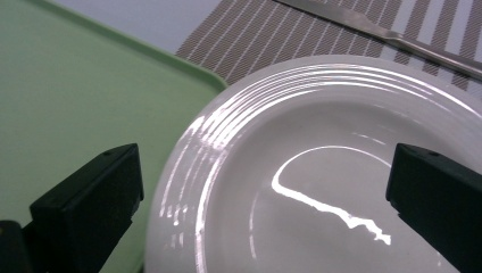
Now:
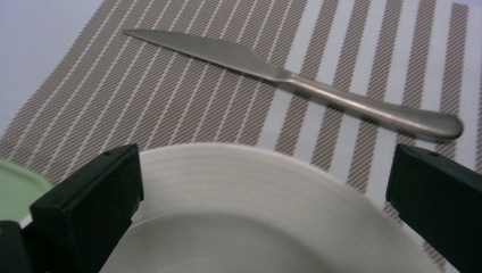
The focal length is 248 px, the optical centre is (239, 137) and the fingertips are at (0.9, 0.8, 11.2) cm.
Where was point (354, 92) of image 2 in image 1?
[448, 51]
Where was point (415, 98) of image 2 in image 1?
out of view
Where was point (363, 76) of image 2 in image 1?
[455, 42]
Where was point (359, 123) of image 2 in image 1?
[453, 76]
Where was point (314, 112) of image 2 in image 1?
[414, 64]
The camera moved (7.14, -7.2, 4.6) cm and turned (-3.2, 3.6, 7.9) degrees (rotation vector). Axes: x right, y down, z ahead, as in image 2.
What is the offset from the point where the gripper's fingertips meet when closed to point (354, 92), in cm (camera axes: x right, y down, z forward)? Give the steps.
Match in image 1: (448, 51)
Lens distortion: small
Without the rotation = (448, 51) rotated by (3.2, -3.6, -7.9) degrees = (413, 13)
Disparity in y = 13 - 92 = -79 px
Pixels from centre = 13 - 137 = -124 px
Depth = (focal length · move down - pixels from centre · move ahead) / disparity = (248 · (-7.2) - (-124) · 4.6) / (-79) = (-1785.6 - (-570.4)) / (-79) = -1215.2 / (-79) = 15.4 cm
Right of the camera = (x - centre x) · depth / focal length = (354 - 239) · 15.4 / 248 = 7.1 cm
Down from the camera = (y - centre y) · depth / focal length = (92 - 137) · 15.4 / 248 = -2.8 cm
Offset = (right, down, depth) - fingertips = (7.1, -2.8, 15.4) - (0.9, 0.8, 11.2) = (6.2, -3.6, 4.2) cm
Between the fingers? no
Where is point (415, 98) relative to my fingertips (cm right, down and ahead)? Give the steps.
Match in image 1: out of view, so can't triangulate
Estimated depth ≈ 15.7 cm
Right of the camera ≈ 11.3 cm
Down from the camera ≈ -2.5 cm
Offset = (right, down, depth) - fingertips = (11.3, -2.5, 15.7) - (0.9, 0.8, 11.2) = (10.4, -3.3, 4.5) cm
Between the fingers? no
